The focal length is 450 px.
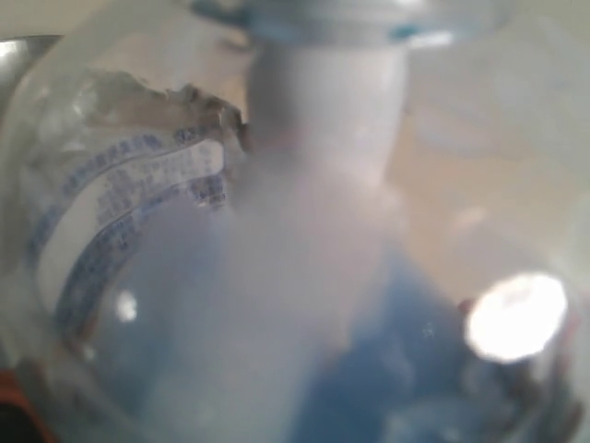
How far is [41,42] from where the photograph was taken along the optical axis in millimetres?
335

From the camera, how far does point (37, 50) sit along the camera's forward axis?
0.327 m
